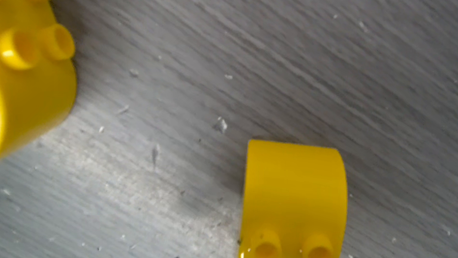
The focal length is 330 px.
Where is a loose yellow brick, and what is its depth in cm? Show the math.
Pixel: (288, 194)
Edge pixels: (240, 233), (342, 244)
Apparent size = √((342 − 240)² + (244 − 233)²) = 103 px
True size ≈ 3.0 cm
Distance from the camera = focal length × true size ÷ apparent size = 330 × 3.0 ÷ 103 = 9.6 cm
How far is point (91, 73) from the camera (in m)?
0.103
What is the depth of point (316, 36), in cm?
10.5
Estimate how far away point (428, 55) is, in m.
0.108
